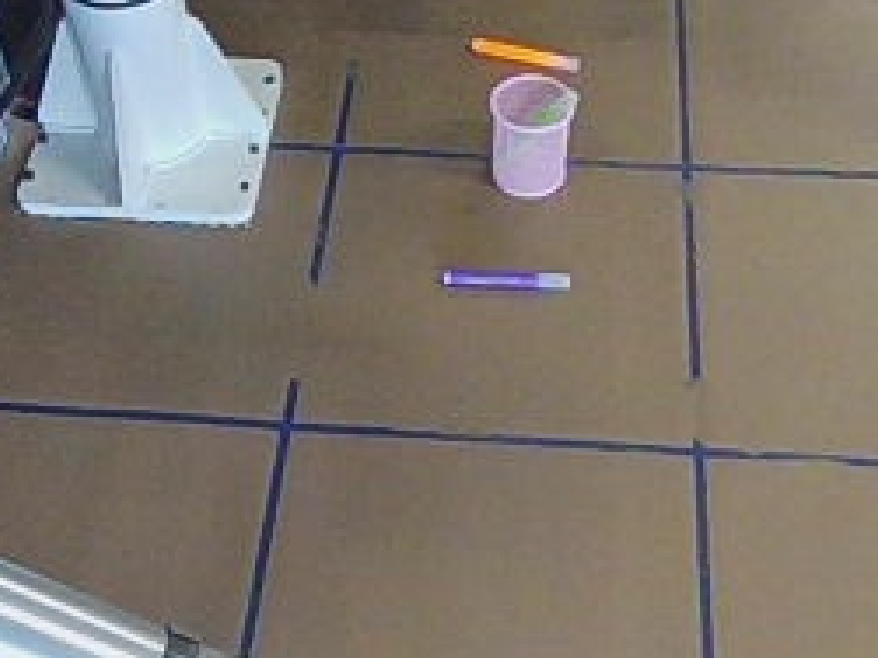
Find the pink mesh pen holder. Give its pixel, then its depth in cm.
(529, 127), 138.7 cm
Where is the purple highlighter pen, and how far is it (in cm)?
(456, 274), 136.4 cm
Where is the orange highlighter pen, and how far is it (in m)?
(554, 61), 1.572 m
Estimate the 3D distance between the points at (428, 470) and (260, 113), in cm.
51.5
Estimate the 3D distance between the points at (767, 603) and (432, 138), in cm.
68.2
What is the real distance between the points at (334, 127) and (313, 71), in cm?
10.6
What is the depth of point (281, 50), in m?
1.577
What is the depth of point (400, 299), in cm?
134.8
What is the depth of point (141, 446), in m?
1.237
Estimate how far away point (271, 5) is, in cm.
163.4
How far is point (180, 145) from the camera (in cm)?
143.8
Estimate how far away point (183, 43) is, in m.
1.347
